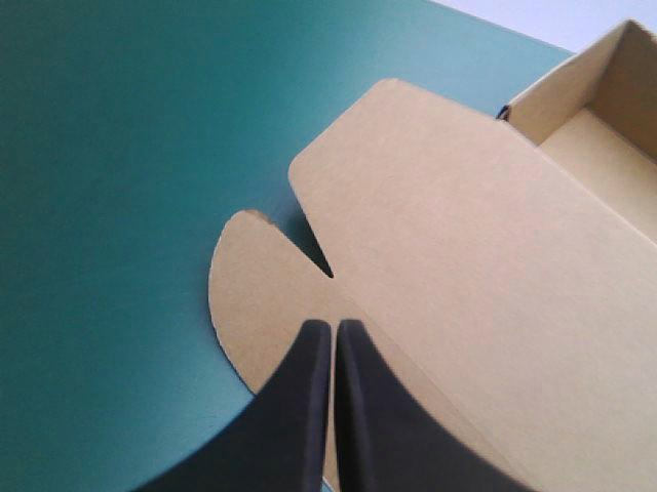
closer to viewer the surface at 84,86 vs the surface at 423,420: The surface at 423,420
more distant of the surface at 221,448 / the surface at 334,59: The surface at 334,59
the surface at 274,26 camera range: 53.2 centimeters
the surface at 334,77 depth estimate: 51.7 centimeters
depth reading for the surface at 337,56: 52.7 centimeters
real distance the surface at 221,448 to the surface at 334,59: 49.9 centimeters
